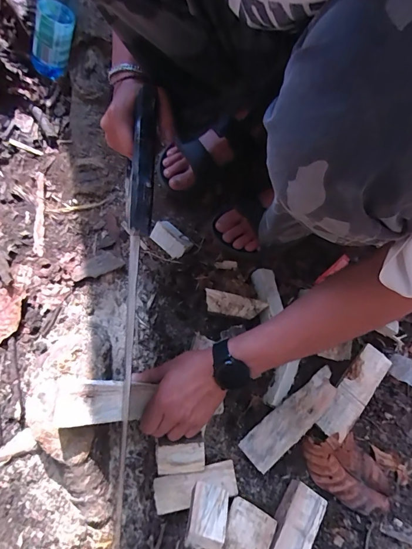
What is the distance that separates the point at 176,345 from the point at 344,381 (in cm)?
25.7

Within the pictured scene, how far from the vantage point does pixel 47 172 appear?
63.7 cm

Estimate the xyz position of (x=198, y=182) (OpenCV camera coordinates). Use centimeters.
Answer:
(-1.3, -16.3, 62.8)

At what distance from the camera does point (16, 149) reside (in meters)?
0.65

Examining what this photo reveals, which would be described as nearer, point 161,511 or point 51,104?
point 161,511

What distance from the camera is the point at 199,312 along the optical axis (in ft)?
1.87

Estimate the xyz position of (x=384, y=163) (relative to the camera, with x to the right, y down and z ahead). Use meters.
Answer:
(0.094, -0.058, 0.187)

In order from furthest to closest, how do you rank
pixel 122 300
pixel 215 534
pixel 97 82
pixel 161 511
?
pixel 97 82 > pixel 122 300 > pixel 161 511 > pixel 215 534

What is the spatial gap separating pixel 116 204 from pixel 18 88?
0.991 ft

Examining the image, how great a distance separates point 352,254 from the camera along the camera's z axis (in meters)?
0.59

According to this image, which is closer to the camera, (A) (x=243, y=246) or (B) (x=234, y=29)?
(B) (x=234, y=29)

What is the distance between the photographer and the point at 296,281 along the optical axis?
594 millimetres

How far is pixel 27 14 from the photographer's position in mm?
682

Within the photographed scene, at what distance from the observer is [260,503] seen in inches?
19.07

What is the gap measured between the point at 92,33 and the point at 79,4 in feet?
0.15

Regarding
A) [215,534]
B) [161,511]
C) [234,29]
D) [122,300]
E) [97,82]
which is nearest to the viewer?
[234,29]

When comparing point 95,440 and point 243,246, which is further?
point 243,246

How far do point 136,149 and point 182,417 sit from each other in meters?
0.32

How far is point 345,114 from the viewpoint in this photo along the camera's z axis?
0.603 ft

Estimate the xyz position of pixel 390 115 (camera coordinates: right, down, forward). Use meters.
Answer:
(0.091, -0.079, 0.176)

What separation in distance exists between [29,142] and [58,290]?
29.7 centimetres

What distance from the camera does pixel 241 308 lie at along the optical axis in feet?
1.81

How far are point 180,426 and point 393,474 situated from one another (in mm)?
321
